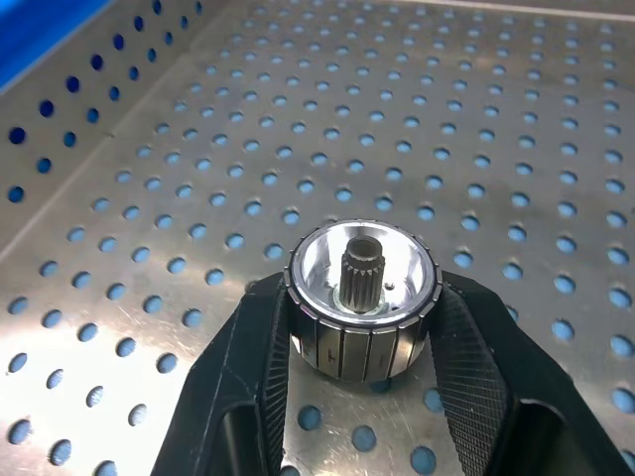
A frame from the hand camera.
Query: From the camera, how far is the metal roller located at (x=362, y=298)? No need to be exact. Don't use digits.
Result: Nine centimetres.
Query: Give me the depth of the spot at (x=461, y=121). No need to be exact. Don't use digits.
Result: Eighteen centimetres.
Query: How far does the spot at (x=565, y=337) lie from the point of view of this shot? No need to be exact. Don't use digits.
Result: Twelve centimetres.
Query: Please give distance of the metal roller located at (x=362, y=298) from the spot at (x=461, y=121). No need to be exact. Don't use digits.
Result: Thirteen centimetres.
